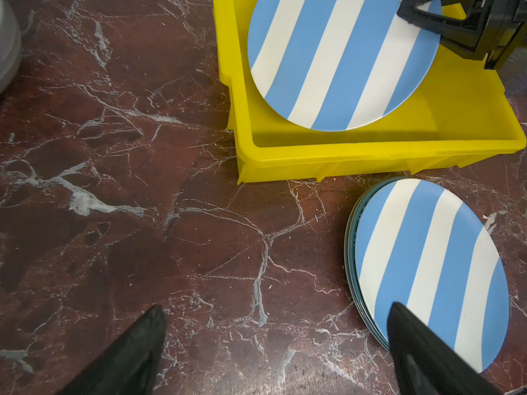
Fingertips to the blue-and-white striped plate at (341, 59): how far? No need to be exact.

10 inches

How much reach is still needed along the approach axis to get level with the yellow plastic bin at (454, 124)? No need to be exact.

12 inches

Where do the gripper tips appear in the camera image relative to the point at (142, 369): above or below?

above

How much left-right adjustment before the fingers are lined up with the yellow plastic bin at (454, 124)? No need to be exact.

right by 11 inches

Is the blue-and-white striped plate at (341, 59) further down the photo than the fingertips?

no

